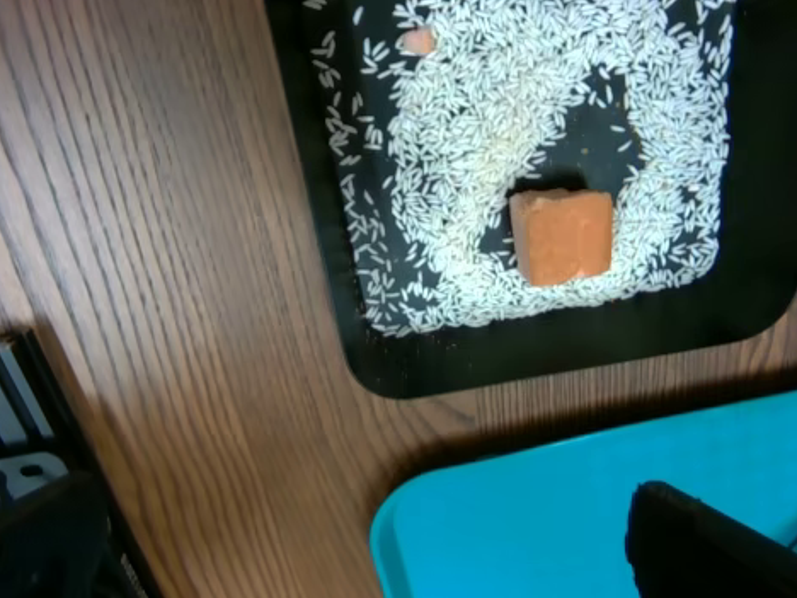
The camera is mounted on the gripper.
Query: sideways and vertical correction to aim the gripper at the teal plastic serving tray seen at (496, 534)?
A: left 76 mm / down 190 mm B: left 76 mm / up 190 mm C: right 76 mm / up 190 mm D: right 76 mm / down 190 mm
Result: D
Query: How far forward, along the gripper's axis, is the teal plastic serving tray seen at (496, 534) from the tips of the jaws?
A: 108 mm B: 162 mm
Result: B
